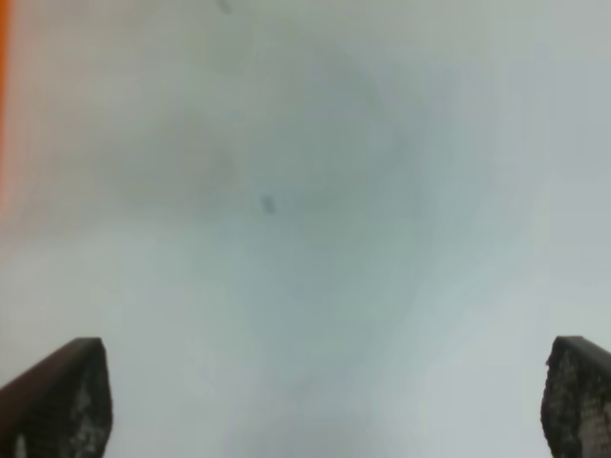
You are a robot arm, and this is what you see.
please estimate depth for the point at (497, 417)
Measure in inches. Use a full sentence.
Answer: Relative to the camera, the point at (497, 417) sits at a depth of 14.0 in.
Depth of the point at (176, 212) from the viewer? Measure in inches. Use a full sentence.
Answer: The distance between the camera and the point at (176, 212) comes out to 13.9 in.
At what distance from the camera does the point at (468, 224) appear? Measure in inches. Use a full sentence.
Answer: The point at (468, 224) lies at roughly 13.9 in from the camera.
How far away does the point at (148, 320) sit from the point where this was shot? Measure in inches. Tell me briefly.
Answer: The depth of the point at (148, 320) is 13.9 in.
please estimate depth for the point at (538, 256)
Measure in inches. Use a full sentence.
Answer: The camera is separated from the point at (538, 256) by 13.9 in.
What's the distance to the point at (514, 323) from the camera position? Measure in inches. Use a full sentence.
Answer: From where the picture was taken, the point at (514, 323) is about 14.0 in away.
What is the depth value of the point at (52, 18)? Measure in inches. Tell me briefly.
Answer: The point at (52, 18) is at a depth of 13.8 in.
